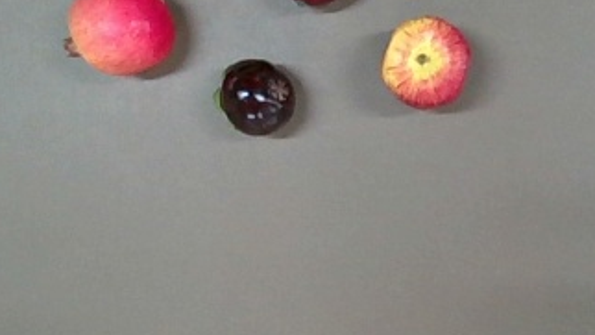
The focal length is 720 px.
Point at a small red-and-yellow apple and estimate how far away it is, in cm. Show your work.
Position in the image: (425, 60)
Edge pixels: (416, 105), (436, 17)
Apparent span = sqrt((436 - 416)^2 + (105 - 17)^2) = 90 px
Actual span: about 6.7 cm
Distance = focal length * actual span / apparent span = 720 * 6.7 / 90 = 53.6 cm
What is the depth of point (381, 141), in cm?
60.6
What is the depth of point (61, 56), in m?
0.613
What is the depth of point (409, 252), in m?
0.616
